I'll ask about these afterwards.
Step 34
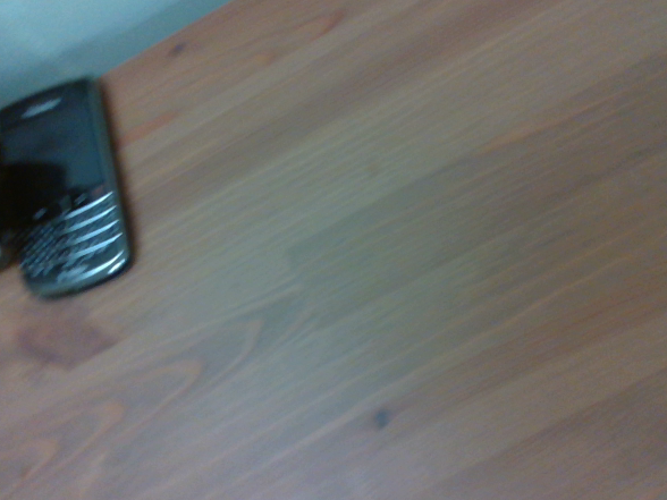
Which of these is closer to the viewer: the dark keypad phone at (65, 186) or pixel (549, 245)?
pixel (549, 245)

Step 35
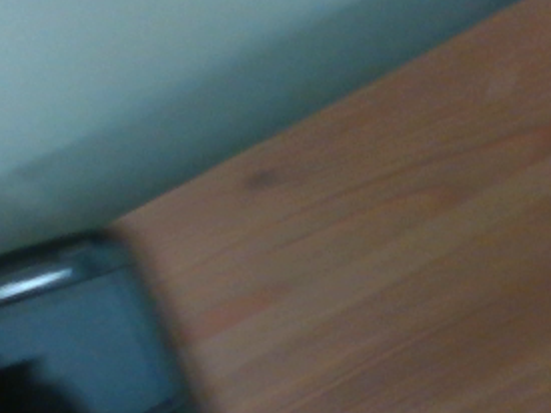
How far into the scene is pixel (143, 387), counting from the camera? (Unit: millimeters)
371

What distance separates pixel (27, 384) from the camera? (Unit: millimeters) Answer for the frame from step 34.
397

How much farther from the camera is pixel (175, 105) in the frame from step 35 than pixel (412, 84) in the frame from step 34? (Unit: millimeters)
73

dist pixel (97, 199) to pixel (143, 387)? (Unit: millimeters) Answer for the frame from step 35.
143

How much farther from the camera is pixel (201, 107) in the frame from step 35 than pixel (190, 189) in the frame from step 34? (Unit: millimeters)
71

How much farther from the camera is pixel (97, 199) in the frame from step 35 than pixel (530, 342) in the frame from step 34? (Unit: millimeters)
164

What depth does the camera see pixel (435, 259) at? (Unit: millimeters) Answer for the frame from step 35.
379

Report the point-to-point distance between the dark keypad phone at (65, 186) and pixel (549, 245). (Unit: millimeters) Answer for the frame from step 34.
275

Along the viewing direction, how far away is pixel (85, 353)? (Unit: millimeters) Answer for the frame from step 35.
374

